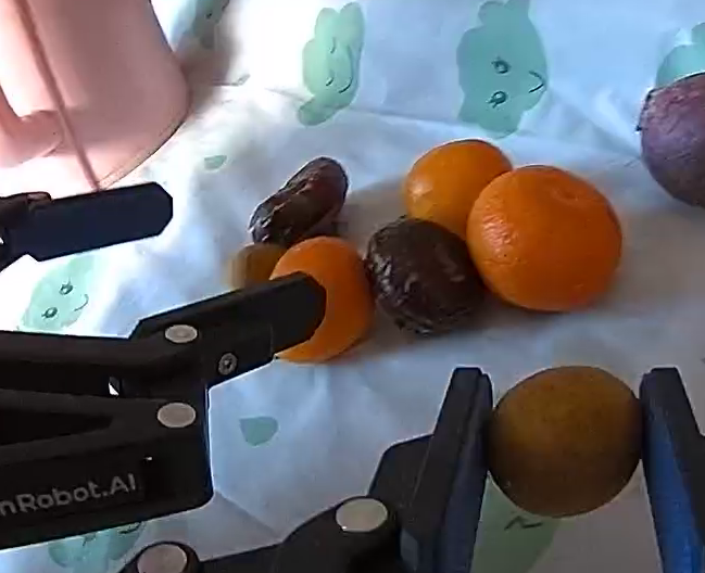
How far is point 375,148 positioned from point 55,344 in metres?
0.196

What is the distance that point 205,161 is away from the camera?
32.5 cm

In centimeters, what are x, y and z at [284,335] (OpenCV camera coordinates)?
(-1.7, 1.2, 16.6)

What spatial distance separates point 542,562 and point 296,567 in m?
0.093

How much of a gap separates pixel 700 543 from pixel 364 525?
42mm

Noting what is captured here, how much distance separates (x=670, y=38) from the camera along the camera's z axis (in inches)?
8.77

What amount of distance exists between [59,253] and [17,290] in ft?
0.389

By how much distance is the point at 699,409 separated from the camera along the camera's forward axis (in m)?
0.160

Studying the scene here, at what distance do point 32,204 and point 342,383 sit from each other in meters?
0.112

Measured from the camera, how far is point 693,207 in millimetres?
212

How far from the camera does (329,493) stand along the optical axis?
0.181 meters

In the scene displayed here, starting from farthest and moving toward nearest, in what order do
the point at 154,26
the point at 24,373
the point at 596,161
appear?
the point at 154,26, the point at 596,161, the point at 24,373

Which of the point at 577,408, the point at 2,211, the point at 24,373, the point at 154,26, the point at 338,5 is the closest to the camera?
the point at 577,408

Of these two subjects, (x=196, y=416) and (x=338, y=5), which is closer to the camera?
(x=196, y=416)

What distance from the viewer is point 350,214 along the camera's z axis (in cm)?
26.6

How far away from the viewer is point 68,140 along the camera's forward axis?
0.323 metres

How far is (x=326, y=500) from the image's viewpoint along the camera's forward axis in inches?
7.07

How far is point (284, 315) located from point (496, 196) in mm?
74

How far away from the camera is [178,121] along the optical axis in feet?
1.219

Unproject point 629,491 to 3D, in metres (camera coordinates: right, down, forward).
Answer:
(0.066, 0.053, 0.152)

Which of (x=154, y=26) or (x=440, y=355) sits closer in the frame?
(x=440, y=355)

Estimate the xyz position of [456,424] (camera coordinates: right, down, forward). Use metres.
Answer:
(0.016, 0.022, 0.103)

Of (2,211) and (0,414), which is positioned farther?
(2,211)
